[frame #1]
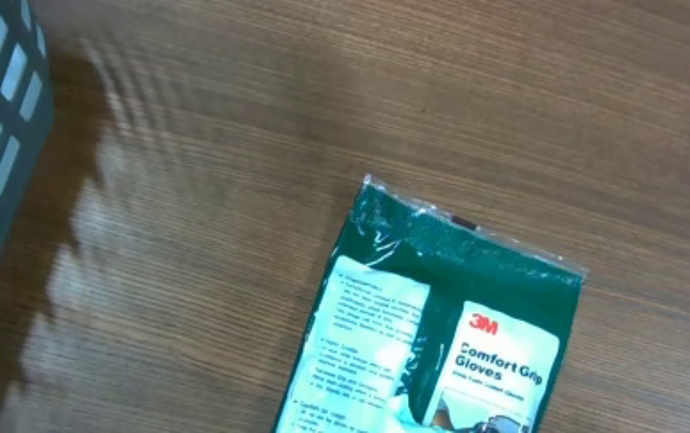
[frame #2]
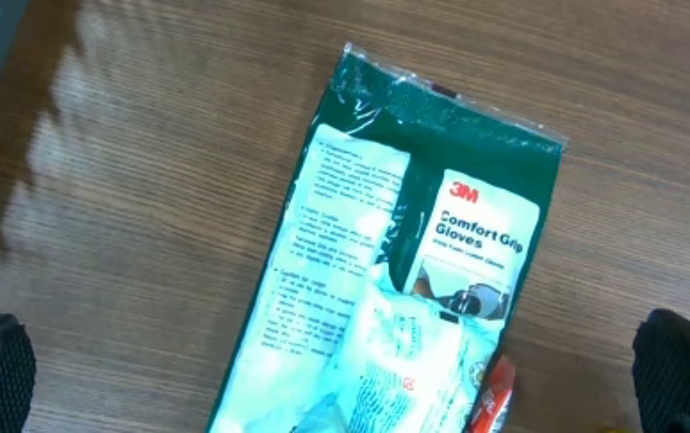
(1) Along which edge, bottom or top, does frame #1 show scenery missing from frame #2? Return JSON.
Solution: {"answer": "top"}
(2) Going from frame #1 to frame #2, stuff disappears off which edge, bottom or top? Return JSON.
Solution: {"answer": "top"}
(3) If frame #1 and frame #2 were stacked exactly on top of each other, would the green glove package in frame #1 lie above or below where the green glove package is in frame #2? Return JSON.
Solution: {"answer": "below"}
